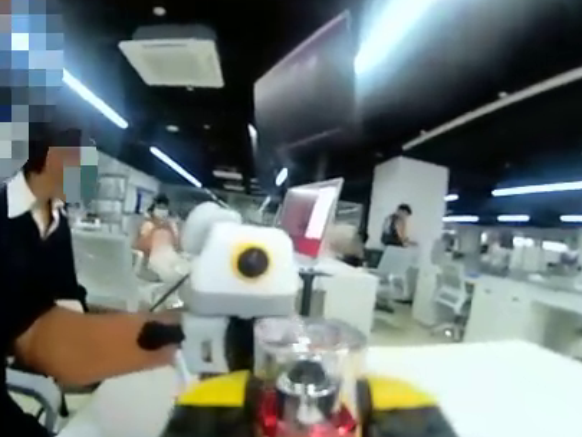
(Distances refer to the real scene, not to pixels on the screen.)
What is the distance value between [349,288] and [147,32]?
2.822m

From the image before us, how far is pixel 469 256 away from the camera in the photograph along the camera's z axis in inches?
188.59

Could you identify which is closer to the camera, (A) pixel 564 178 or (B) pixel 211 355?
(B) pixel 211 355

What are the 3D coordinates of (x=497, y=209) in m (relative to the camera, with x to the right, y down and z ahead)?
(3.967, -0.270, 4.825)

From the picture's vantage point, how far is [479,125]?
332.1 cm

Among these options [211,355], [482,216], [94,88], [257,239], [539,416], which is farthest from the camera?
[482,216]

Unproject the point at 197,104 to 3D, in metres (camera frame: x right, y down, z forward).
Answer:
(-1.326, -1.631, 3.916)

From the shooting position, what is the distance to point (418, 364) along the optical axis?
60.4 centimetres

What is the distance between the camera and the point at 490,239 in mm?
4625

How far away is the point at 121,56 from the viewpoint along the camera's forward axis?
2551 millimetres

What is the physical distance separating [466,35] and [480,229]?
3.970m

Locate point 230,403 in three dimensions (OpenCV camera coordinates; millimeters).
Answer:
(-21, 61, 86)

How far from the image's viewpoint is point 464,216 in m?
5.230

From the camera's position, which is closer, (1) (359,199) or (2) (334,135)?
(2) (334,135)

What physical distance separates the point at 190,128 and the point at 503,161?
5329 millimetres

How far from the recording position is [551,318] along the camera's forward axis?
187.9 cm

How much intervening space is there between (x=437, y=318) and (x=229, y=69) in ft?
12.614

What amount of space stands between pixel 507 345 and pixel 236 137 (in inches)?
198.77

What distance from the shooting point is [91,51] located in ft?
7.634

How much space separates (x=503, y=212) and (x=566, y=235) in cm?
141.7

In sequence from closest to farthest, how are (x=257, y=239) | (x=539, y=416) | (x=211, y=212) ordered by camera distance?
1. (x=257, y=239)
2. (x=211, y=212)
3. (x=539, y=416)

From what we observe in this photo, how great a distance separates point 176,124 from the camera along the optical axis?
471.0 centimetres

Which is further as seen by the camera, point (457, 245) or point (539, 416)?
point (457, 245)
